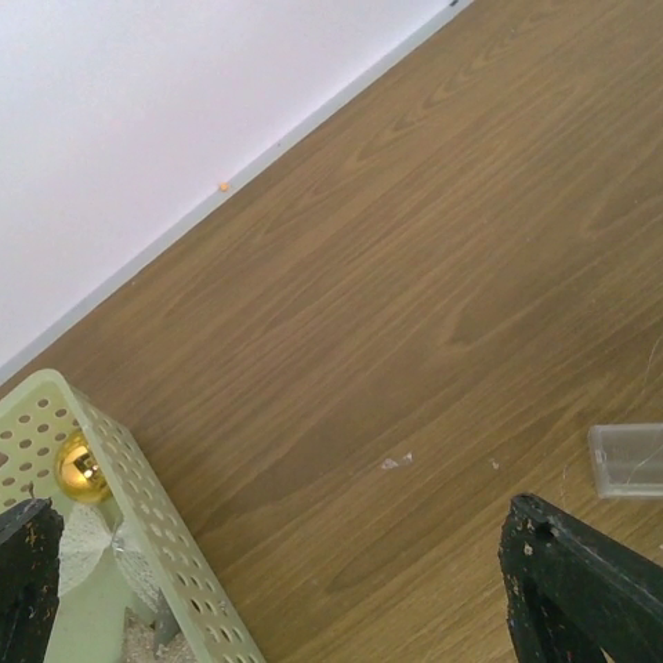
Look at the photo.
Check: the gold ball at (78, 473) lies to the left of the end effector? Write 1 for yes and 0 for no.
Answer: 1
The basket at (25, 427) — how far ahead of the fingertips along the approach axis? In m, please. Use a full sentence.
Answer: The approach depth from the fingertips to the basket at (25, 427) is about 0.203 meters.
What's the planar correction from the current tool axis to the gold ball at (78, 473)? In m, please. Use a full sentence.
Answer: To line the gripper up with the gold ball at (78, 473) in its own frame, it should move 0.122 meters to the left and 0.147 meters down.
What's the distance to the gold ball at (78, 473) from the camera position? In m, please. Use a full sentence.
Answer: From the lens, the gold ball at (78, 473) is about 0.332 meters away.
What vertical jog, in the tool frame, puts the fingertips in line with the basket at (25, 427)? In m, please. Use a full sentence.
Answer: The gripper's vertical error to the basket at (25, 427), expressed in its own frame, is 0.120 meters down.
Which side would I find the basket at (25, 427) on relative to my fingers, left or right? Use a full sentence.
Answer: In the photo, the basket at (25, 427) is found to the left of the gripper.
